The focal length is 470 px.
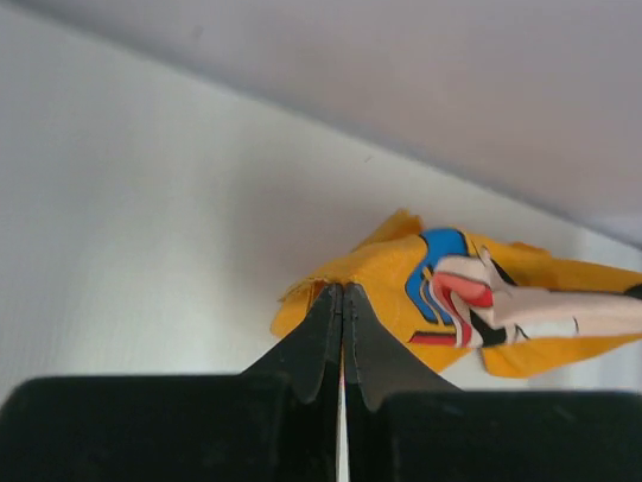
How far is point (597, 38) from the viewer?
25.7 cm

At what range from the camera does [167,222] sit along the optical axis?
12.43 inches

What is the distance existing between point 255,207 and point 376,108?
12.3 centimetres

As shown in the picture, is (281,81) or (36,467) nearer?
(36,467)

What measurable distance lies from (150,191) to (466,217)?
321 mm

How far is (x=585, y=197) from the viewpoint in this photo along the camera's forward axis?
1.694 feet

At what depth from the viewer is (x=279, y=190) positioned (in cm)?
36.3

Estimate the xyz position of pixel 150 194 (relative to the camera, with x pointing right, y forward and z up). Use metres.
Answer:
(-0.113, 0.310, 0.031)

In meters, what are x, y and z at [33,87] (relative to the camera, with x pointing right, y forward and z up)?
(-0.169, 0.275, 0.090)

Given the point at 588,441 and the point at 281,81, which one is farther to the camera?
the point at 281,81

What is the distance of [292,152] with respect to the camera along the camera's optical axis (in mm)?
371

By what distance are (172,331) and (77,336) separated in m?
0.057

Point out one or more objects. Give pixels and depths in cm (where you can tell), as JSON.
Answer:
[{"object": "bench", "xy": [97, 222], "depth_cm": 29.3}, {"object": "placemat", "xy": [393, 271]}]

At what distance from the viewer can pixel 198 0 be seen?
0.878ft

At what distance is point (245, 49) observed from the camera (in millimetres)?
309

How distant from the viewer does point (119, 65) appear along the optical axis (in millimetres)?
301

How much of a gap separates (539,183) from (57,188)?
1.458 ft

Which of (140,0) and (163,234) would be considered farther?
(163,234)
